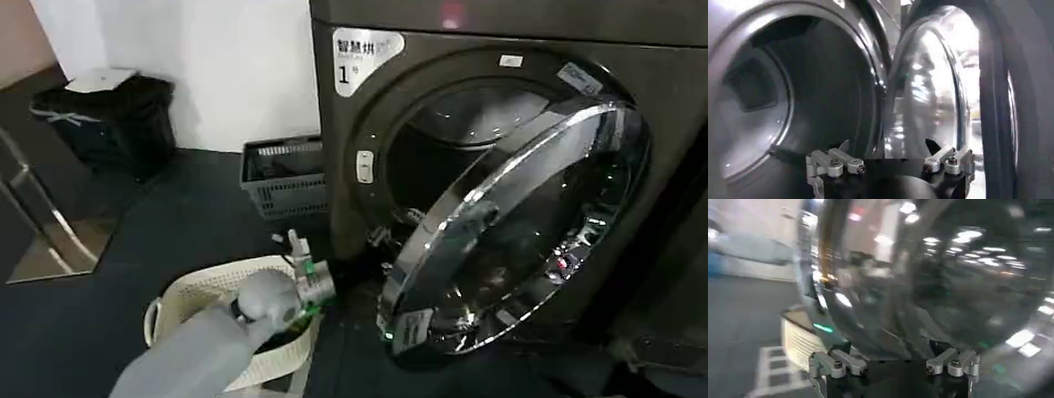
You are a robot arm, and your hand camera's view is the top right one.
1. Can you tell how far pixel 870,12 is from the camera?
~43.9 cm
